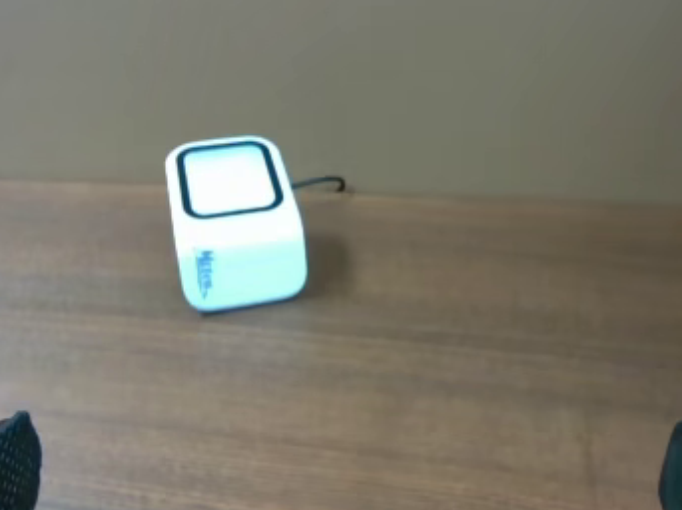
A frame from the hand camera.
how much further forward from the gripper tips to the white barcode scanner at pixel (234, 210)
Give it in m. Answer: 0.35 m.
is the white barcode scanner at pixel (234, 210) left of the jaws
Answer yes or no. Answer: yes
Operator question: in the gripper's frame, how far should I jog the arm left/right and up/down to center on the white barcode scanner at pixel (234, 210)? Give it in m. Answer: Left by 0.09 m; down by 0.12 m.
